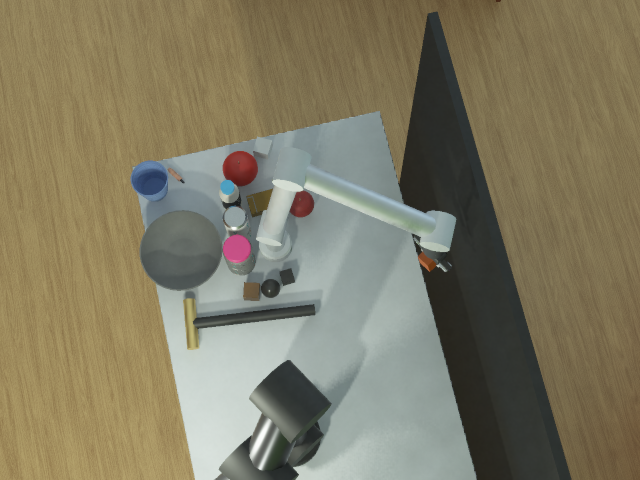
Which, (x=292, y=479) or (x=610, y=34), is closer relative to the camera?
(x=292, y=479)

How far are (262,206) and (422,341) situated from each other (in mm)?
466

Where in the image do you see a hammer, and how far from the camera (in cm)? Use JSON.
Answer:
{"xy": [235, 318], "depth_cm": 249.9}

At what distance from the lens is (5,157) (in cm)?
339.4

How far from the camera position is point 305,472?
2.436 m

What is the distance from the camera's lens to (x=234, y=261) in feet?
7.967

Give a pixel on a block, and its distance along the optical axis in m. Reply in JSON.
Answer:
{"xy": [262, 148], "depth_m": 2.589}

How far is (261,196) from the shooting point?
2566 mm

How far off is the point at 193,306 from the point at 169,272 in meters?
0.101

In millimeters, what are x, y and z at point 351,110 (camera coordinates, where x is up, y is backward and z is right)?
(387, -3415, 94)

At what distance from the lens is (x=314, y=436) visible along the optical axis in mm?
2324

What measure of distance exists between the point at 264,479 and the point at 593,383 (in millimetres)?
1472

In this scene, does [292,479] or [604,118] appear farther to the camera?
[604,118]

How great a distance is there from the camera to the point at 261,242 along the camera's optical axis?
2430 millimetres

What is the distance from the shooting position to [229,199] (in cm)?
249.5

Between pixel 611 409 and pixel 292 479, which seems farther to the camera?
pixel 611 409

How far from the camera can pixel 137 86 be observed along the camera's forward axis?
3.446 m

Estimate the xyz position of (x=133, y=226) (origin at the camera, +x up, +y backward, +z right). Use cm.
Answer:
(3.9, -333.3, -54.4)

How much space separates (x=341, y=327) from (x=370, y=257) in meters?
0.172
